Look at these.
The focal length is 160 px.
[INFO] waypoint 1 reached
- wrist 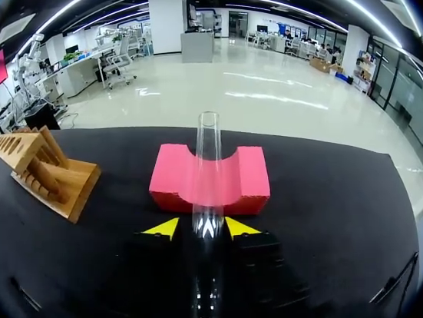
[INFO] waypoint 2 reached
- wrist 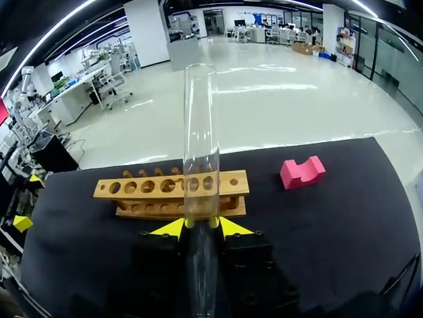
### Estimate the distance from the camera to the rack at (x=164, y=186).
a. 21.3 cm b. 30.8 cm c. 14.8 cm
a

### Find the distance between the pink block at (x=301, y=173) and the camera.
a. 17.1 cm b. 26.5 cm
b

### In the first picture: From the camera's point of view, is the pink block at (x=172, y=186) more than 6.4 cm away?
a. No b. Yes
b

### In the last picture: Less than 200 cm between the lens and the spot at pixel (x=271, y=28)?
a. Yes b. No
b

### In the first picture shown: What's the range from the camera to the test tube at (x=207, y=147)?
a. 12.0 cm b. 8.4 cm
a

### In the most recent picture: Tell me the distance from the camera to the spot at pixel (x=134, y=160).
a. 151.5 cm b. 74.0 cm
a

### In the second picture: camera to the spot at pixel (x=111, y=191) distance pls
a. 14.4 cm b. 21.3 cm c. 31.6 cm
b

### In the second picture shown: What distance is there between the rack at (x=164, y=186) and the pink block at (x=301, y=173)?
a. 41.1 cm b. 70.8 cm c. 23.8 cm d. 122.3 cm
c

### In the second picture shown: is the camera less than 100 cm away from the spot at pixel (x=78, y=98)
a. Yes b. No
b

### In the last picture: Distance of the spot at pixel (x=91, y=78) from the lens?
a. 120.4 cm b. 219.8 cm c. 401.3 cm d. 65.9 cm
b

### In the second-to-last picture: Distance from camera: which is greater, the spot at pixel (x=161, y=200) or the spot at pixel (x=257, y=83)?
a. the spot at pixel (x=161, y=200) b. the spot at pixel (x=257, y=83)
b

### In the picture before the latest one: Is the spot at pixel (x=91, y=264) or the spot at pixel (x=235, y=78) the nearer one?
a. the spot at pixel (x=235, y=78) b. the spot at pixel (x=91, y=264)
b

